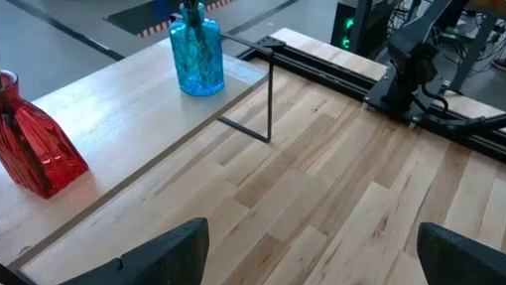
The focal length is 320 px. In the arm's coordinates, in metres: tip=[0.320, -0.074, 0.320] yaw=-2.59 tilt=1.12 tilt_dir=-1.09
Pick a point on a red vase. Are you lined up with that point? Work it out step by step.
Red vase: pixel (43, 162)
Spot straight below the gripper: below the picture
Error right in the picture ≈ -0.225 m
Error up in the picture ≈ 0.159 m
Picture right, in the arm's axes = (cos(yaw), sin(yaw)) = (cos(-2.59), sin(-2.59)) = (-0.852, -0.524)
Picture up, in the arm's axes = (-sin(yaw), cos(yaw)) = (0.524, -0.852)
Move = error right × picture right + error up × picture up = -0.225 × (-0.852, -0.524) + 0.159 × (0.524, -0.852) = (0.275, -0.018) m
Goal = tip + move = (0.320, -0.074) + (0.275, -0.018) = (0.595, -0.092) m
Distance to move = √(0.275² + (-0.018)²) = 0.276 m
Lined up (within 0.02 m)? 0.276 ≥ 0.02, so no
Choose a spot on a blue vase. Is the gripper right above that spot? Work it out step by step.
Blue vase: pixel (194, 30)
Spot straight below the gripper: below the picture
Error right in the picture ≈ -0.114 m
Error up in the picture ≈ 0.341 m
Picture right, in the arm's axes = (cos(yaw), sin(yaw)) = (cos(-2.59), sin(-2.59)) = (-0.852, -0.524)
Picture up, in the arm's axes = (-sin(yaw), cos(yaw)) = (0.524, -0.852)
Move = error right × picture right + error up × picture up = -0.114 × (-0.852, -0.524) + 0.341 × (0.524, -0.852) = (0.276, -0.231) m
Goal = tip + move = (0.320, -0.074) + (0.276, -0.231) = (0.596, -0.305) m
Distance to move = √(0.276² + (-0.231)²) = 0.360 m
Lined up (within 0.02 m)? 0.360 ≥ 0.02, so no
